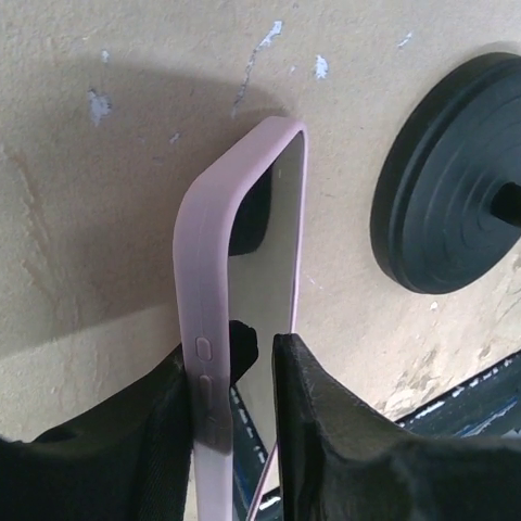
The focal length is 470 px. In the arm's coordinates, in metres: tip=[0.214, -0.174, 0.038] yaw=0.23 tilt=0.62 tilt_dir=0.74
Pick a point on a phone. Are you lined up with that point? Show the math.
Phone: pixel (245, 250)
Going straight down, the gripper lands at: (205, 297)
Offset right in the picture ≈ 0.013 m
Offset up in the picture ≈ 0.020 m
Picture right, in the arm's axes = (cos(yaw), sin(yaw)) = (cos(0.23), sin(0.23)) = (0.974, 0.228)
Picture up, in the arm's axes = (-sin(yaw), cos(yaw)) = (-0.228, 0.974)
Move = offset right × picture right + offset up × picture up = 0.013 × (0.974, 0.228) + 0.020 × (-0.228, 0.974) = (0.008, 0.022) m
New position = tip + move = (0.214, -0.174) + (0.008, 0.022) = (0.222, -0.152) m
Distance to move = √(0.008² + 0.022²) = 0.023 m
Lined up (within 0.02 m)? 0.023 ≥ 0.02, so no
